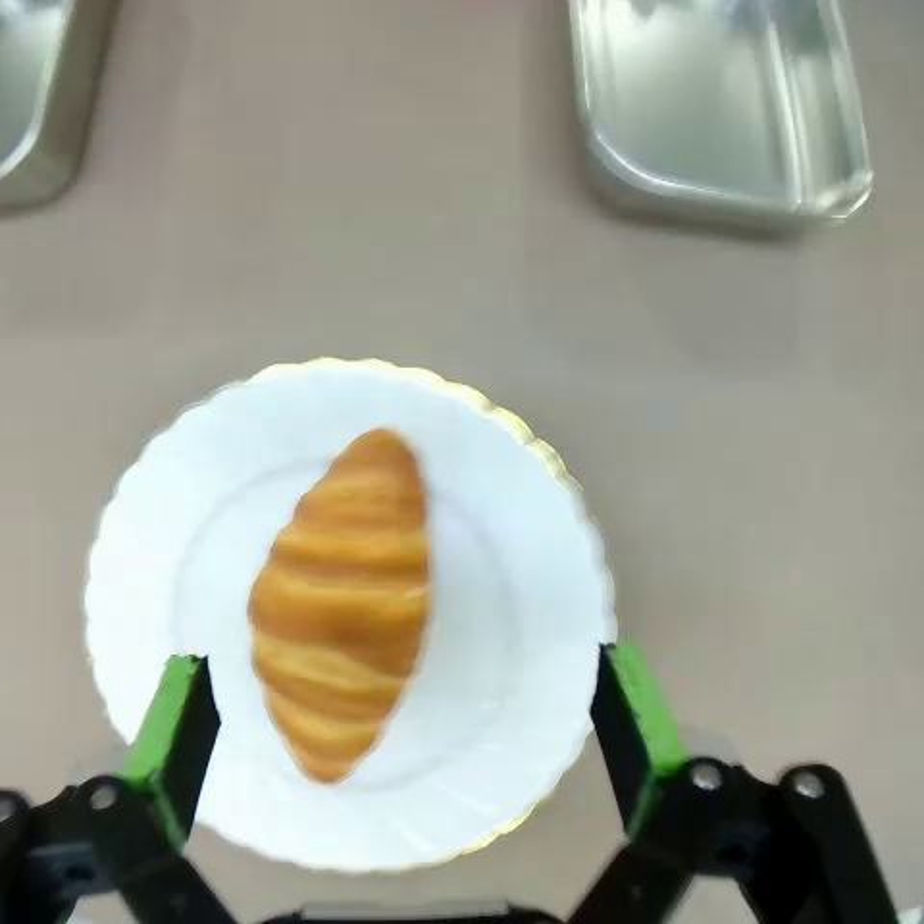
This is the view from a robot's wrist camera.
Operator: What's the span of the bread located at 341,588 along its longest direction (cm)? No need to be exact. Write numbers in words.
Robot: twelve centimetres
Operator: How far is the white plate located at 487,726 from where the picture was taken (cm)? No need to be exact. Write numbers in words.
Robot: twenty-eight centimetres
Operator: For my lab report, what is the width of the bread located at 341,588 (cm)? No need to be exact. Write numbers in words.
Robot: six centimetres
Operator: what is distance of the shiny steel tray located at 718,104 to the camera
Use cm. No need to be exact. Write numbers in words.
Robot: twenty-six centimetres
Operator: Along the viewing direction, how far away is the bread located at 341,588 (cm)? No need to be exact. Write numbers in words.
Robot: twenty-five centimetres
